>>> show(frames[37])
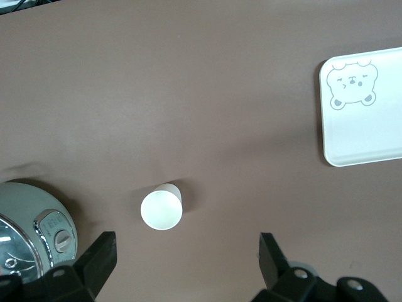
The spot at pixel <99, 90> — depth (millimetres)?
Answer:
~492 mm.
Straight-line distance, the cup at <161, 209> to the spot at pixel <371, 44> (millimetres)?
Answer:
~521 mm.
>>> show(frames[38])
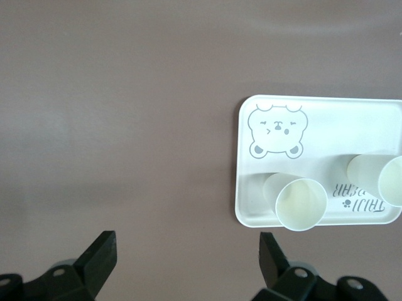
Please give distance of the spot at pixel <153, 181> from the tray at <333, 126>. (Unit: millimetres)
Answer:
~317 mm.
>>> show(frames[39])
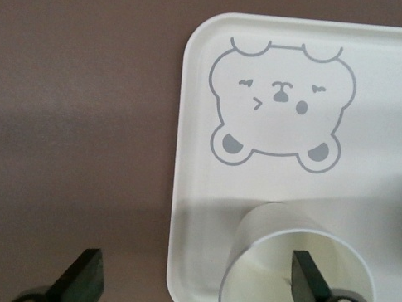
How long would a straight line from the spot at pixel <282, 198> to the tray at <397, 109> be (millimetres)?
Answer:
~103 mm.
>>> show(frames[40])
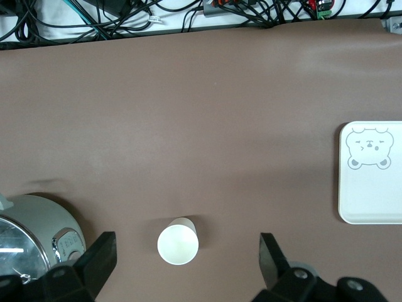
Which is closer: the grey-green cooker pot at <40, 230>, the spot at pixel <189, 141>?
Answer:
The grey-green cooker pot at <40, 230>.
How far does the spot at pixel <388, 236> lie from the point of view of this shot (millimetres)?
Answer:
~530 mm.
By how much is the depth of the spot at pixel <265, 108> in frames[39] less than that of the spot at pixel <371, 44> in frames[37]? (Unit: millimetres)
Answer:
250 mm.
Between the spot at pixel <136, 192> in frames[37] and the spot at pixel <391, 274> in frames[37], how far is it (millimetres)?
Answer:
~612 mm.
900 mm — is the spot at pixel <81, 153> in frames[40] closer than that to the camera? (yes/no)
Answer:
Yes.
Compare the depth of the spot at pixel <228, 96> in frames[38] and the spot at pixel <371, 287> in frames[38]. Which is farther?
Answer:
The spot at pixel <228, 96> in frames[38].
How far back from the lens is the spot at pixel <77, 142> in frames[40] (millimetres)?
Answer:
~532 mm.
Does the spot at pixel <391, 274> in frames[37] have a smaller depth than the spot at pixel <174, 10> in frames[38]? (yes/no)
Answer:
No.
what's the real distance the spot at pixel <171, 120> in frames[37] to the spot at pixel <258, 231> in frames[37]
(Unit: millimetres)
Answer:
~309 mm.
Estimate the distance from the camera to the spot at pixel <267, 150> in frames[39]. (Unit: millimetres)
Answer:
~231 mm.
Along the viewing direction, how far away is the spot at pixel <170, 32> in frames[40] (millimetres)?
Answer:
~538 mm.
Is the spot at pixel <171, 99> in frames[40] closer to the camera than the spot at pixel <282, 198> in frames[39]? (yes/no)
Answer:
No.
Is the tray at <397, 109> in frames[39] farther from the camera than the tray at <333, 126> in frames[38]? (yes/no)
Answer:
No.
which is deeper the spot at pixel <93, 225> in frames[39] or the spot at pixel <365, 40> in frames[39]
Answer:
The spot at pixel <93, 225> in frames[39].
